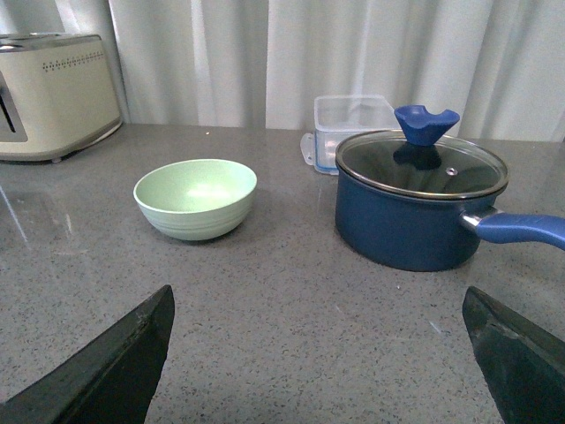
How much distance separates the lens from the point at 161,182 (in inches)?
16.49

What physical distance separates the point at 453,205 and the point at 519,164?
1.289 feet

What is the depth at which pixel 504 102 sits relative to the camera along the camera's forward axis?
675mm

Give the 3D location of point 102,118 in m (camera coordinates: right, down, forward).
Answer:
(-0.357, -0.193, 0.692)

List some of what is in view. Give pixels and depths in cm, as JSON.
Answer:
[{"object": "navy pot", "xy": [415, 208], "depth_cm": 30.5}, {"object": "pot handle", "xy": [521, 230], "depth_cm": 26.0}]

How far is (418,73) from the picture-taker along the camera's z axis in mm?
672

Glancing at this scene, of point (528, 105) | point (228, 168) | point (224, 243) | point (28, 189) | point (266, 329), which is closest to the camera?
point (266, 329)

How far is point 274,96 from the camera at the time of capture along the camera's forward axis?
715 mm

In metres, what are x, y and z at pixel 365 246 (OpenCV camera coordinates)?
(0.084, 0.030, 0.358)

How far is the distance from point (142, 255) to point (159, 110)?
497mm

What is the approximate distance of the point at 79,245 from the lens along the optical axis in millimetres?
389

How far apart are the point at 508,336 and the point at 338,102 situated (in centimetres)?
67.4

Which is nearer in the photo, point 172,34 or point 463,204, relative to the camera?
point 463,204

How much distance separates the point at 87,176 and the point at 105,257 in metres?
0.237

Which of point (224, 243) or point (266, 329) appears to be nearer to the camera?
point (266, 329)

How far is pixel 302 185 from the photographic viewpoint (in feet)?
1.679

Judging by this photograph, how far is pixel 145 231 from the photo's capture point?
1.344 ft

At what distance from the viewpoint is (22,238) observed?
403 mm
